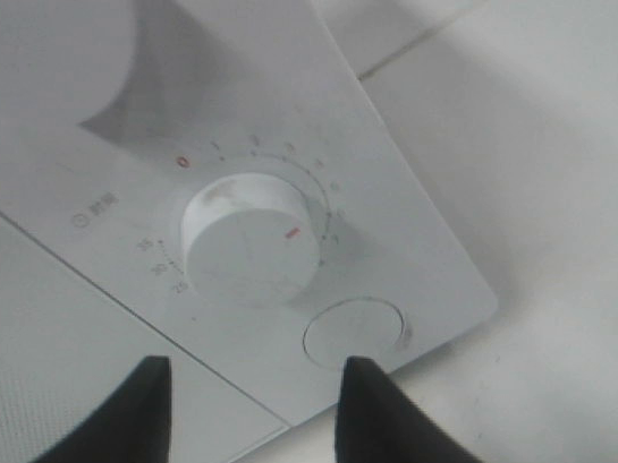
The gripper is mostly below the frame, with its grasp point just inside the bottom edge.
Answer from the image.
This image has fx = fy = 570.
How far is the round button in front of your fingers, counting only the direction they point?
Looking down the gripper's axis, the fingertips are behind the round button by 75 mm.
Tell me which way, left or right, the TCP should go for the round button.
Relative to my fingers, the round button is on my right.
